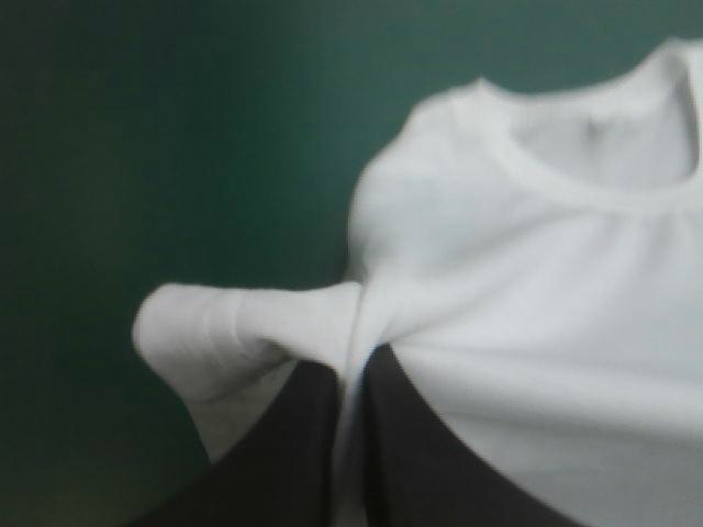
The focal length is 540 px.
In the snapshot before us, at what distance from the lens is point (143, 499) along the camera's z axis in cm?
29.8

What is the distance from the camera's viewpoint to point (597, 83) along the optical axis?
0.396 meters

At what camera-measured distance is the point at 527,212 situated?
0.208m

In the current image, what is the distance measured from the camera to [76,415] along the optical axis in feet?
1.027

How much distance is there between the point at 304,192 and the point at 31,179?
7.14 inches

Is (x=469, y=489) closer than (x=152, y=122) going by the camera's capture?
Yes

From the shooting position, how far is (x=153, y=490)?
0.984 ft

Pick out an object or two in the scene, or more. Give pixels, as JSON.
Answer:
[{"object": "T-shirt", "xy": [548, 287]}]

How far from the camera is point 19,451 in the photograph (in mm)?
306

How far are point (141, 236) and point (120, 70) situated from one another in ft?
0.429

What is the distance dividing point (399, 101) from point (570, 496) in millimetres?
279

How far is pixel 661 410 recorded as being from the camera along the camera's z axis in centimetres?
17.7

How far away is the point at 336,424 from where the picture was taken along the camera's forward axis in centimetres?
10.1

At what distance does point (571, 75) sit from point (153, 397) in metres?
0.357

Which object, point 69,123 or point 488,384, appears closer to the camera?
point 488,384

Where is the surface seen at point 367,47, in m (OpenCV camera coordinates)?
(0.015, -0.140, 0.405)

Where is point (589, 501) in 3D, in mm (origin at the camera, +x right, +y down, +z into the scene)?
(81, 89, 183)

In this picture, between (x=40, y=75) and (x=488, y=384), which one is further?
(x=40, y=75)
